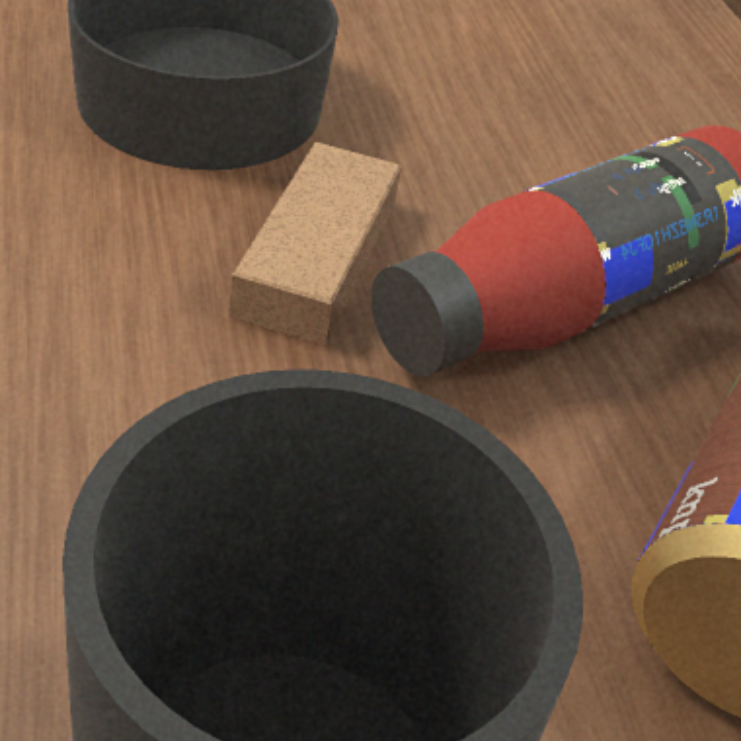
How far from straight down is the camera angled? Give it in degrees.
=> 47 deg
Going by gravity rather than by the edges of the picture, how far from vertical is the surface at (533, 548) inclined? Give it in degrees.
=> 0 deg
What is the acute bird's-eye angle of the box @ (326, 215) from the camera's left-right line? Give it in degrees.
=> 74 deg
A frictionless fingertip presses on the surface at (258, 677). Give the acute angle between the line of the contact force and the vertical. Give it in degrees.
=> 0 deg
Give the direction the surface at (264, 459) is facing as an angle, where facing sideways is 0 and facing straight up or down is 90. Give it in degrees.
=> 0 deg
